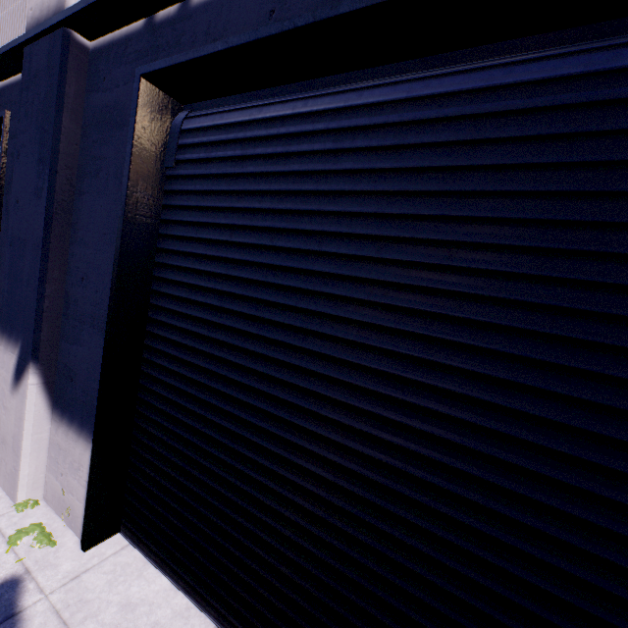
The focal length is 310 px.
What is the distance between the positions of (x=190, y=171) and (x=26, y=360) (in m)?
2.66

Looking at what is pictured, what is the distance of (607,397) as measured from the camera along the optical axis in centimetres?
142

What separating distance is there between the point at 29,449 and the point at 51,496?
58 cm

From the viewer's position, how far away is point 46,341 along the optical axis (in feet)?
10.8

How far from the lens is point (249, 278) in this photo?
246 cm

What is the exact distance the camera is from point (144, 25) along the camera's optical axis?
2686 millimetres

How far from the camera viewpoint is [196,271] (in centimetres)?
276

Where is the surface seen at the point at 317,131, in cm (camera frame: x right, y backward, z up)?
(2, -217, 126)

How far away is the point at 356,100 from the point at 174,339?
2414 mm

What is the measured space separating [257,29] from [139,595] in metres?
4.47

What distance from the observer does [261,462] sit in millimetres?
2389

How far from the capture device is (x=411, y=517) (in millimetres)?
1840

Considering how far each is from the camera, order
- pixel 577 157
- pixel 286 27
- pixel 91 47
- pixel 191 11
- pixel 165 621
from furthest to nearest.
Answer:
pixel 91 47 > pixel 165 621 > pixel 191 11 > pixel 286 27 > pixel 577 157

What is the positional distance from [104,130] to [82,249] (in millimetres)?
1165

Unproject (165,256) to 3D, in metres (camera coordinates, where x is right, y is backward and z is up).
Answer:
(-1.41, -2.98, 0.54)

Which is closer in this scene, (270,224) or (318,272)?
(318,272)

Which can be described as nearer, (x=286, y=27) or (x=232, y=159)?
(x=286, y=27)

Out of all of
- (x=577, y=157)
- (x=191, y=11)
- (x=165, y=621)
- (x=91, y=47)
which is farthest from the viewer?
(x=91, y=47)

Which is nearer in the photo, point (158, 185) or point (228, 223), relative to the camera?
point (228, 223)

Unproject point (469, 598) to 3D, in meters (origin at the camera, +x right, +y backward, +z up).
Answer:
(0.84, -1.69, -1.53)

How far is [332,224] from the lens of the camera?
211 centimetres

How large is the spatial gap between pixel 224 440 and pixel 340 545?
116cm

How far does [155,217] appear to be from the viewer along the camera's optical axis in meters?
2.98
